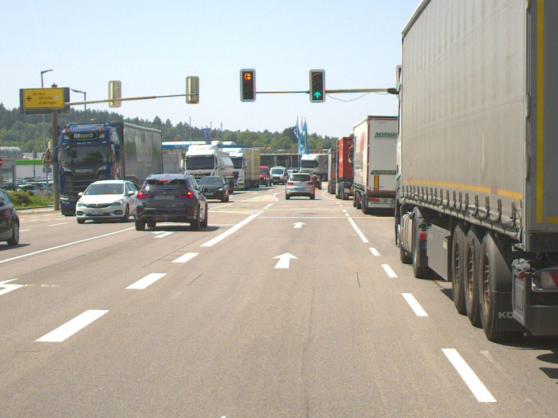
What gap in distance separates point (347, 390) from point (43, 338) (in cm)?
398

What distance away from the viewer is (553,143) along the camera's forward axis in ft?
33.0

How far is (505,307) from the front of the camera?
13.2 meters

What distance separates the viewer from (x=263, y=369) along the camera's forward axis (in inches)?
456

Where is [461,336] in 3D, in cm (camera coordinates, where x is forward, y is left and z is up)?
(1395, -178, -124)

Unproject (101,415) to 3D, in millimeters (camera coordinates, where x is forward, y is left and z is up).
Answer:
(9178, 1143, -1322)

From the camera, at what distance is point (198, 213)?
40.4 meters

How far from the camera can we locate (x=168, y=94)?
70.3 metres

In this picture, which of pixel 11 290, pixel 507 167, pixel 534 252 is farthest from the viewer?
pixel 11 290

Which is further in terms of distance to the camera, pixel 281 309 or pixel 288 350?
pixel 281 309

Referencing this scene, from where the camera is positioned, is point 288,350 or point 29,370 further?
point 288,350

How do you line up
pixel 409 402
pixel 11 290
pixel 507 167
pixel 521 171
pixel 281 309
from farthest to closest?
1. pixel 11 290
2. pixel 281 309
3. pixel 507 167
4. pixel 521 171
5. pixel 409 402

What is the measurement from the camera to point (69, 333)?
13746mm

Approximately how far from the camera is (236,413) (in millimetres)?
9277

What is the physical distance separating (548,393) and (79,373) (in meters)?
3.58

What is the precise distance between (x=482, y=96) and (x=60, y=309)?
5.32m

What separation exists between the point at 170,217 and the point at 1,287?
71.2ft

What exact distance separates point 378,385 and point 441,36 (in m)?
9.48

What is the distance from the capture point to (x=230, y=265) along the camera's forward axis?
78.6ft

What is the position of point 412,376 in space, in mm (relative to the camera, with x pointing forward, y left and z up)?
(11153, -1043, -1303)

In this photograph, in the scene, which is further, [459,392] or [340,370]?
[340,370]

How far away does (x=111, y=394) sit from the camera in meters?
10.0

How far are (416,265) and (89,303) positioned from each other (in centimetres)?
919
